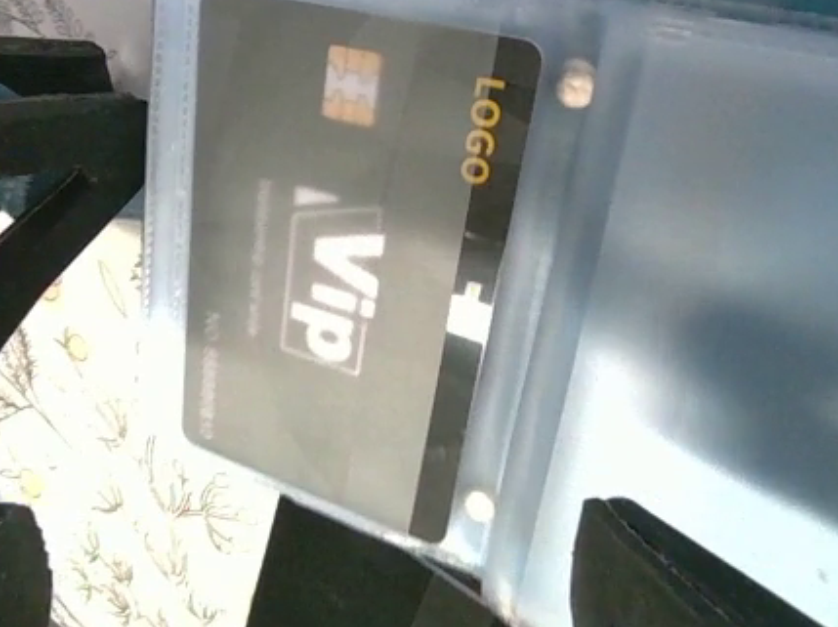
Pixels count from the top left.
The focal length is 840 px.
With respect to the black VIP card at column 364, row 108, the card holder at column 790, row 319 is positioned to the right in the frame.
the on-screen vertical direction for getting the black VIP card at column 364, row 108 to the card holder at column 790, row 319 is down
